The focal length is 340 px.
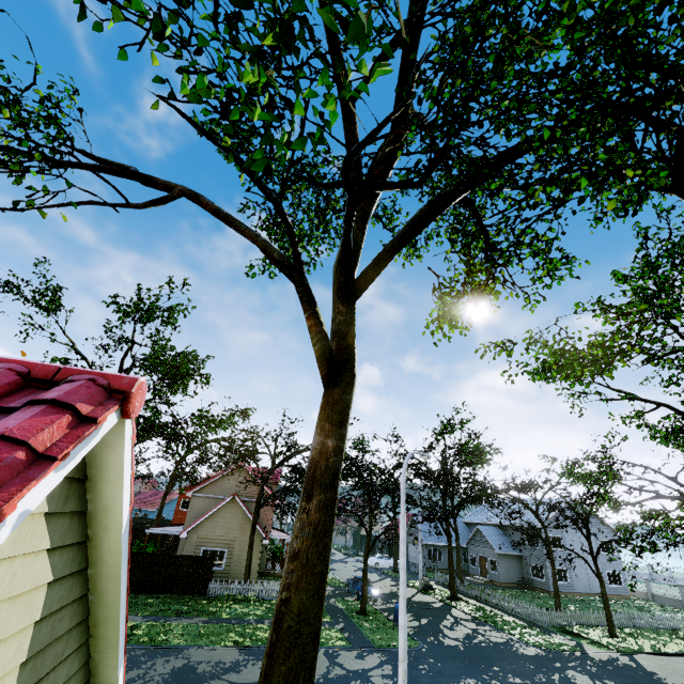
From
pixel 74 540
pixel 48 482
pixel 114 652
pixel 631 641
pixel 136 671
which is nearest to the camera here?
pixel 48 482

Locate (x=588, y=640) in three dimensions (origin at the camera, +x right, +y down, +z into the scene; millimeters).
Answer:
(15824, 19188, 21969)

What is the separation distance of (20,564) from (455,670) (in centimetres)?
2054

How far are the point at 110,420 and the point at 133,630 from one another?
21578 millimetres

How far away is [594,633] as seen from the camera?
23141 mm

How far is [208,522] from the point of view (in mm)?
28203

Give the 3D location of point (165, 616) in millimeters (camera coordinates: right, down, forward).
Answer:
(-9891, 15330, 19125)

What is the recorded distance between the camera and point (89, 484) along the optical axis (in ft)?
9.89

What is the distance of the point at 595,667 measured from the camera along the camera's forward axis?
17672mm

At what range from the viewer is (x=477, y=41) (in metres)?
6.59

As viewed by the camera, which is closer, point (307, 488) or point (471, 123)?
point (471, 123)

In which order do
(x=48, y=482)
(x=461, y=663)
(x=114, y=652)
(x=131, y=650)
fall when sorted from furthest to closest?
(x=461, y=663)
(x=131, y=650)
(x=114, y=652)
(x=48, y=482)

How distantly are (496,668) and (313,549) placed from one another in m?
16.6

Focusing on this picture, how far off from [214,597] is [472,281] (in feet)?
84.4

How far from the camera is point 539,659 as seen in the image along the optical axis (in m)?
18.0

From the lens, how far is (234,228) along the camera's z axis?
1106 centimetres

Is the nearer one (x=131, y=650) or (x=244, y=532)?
(x=131, y=650)

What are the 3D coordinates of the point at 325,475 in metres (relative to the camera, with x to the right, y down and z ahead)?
(-0.39, 3.13, 8.05)

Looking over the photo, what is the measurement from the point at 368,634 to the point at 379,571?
26698 millimetres

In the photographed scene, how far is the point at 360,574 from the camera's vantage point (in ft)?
128

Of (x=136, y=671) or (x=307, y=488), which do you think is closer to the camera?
(x=307, y=488)

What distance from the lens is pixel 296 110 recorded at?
3459mm

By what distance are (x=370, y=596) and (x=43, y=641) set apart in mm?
29244
